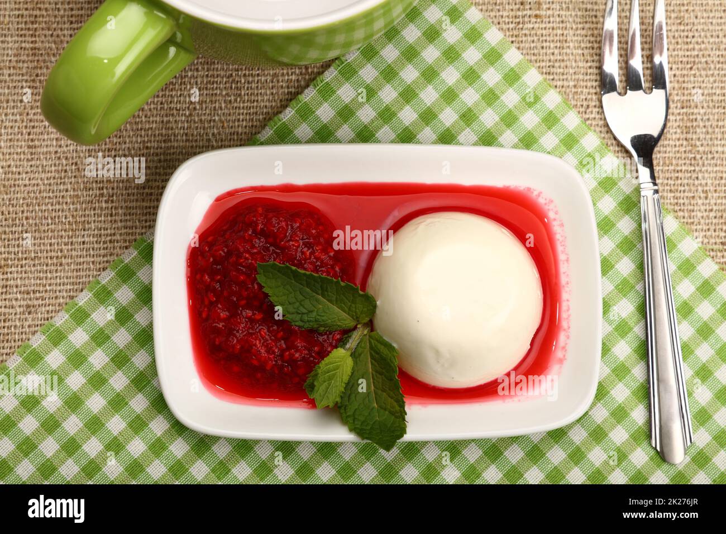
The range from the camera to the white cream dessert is 30.3 cm.
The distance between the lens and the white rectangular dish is 32.5 cm.
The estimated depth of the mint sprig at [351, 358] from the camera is 30.8 cm.
